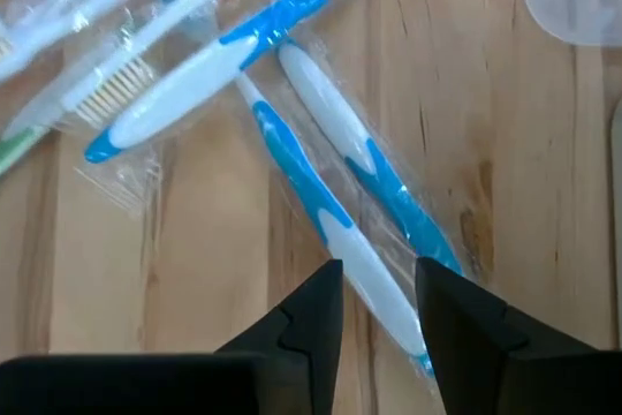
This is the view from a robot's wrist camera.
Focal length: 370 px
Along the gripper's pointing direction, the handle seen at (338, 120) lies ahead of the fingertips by 2 inches.
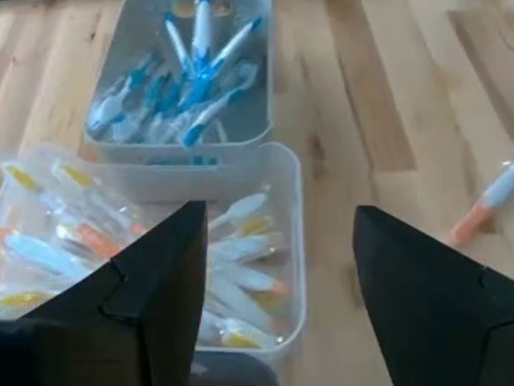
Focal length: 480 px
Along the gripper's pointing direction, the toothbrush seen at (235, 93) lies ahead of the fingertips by 12 inches.
